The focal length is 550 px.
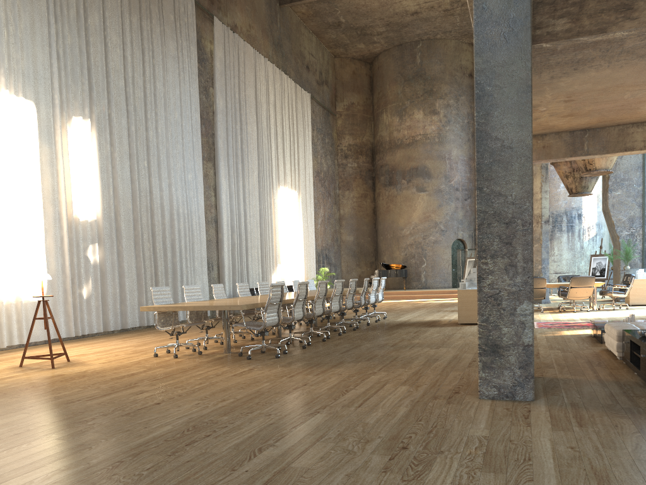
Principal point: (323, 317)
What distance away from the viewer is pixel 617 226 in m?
16.8

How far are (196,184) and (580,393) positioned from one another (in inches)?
490

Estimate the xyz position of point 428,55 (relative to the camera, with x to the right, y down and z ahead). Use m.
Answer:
(4.77, -11.82, 25.02)

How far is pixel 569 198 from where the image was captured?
77.4 feet

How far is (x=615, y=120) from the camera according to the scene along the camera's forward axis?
416 inches

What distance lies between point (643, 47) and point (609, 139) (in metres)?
4.26

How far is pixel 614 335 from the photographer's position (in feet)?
21.3

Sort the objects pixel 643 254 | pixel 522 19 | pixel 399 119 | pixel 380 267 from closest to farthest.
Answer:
pixel 522 19 < pixel 643 254 < pixel 399 119 < pixel 380 267

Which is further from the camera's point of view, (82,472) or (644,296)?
(644,296)

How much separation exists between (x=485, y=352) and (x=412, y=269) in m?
21.7

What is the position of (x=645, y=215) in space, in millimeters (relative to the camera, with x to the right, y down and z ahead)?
(13797, -4360, 23751)

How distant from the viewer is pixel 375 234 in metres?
28.3

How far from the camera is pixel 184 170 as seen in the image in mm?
14522

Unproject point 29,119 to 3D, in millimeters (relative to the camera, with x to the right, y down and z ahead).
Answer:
(-5286, -3570, 9980)

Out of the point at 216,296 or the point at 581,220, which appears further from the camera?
the point at 581,220

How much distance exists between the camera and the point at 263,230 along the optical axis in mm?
18759

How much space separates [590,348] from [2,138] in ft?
32.6

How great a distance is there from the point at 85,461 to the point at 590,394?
4007mm

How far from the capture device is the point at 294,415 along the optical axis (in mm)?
4410

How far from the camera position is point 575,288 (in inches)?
526

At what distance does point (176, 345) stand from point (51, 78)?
6257 millimetres

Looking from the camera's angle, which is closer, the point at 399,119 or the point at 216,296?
the point at 216,296

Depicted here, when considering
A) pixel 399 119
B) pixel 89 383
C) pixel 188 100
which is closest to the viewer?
pixel 89 383
